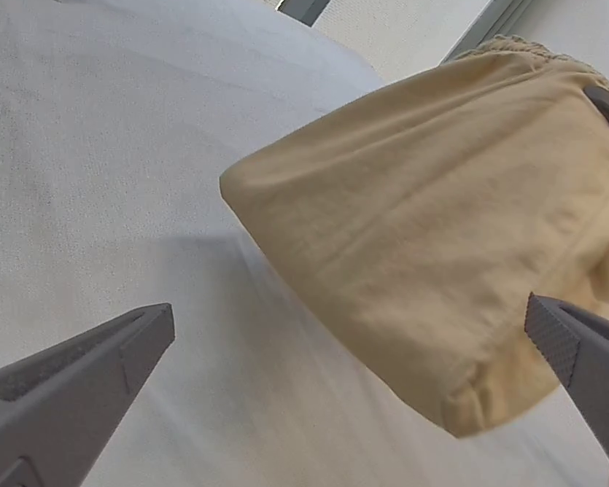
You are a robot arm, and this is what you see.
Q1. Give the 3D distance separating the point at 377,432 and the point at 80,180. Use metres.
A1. Just about 0.299 metres.

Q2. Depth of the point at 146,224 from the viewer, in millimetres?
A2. Somewhere near 293 millimetres.

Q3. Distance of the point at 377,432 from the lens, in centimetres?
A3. I'd estimate 29.7 centimetres.

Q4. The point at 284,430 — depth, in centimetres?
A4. It's roughly 25.8 centimetres from the lens.

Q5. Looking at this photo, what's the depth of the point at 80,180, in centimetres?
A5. Roughly 27.3 centimetres from the viewpoint.

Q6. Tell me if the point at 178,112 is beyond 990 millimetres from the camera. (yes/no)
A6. No

